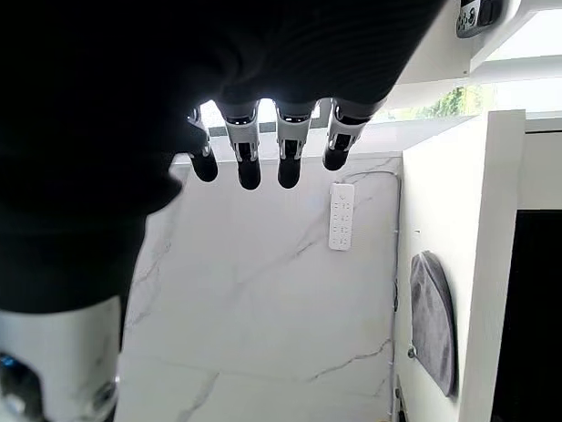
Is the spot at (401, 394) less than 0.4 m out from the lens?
no

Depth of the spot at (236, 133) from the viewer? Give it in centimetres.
14.2 cm

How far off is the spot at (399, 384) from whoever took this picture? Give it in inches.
28.7 in

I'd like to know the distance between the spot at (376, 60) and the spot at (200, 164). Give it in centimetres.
12.0 cm

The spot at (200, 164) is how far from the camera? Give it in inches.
6.7 in

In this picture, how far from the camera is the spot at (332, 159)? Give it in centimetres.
19.1 cm

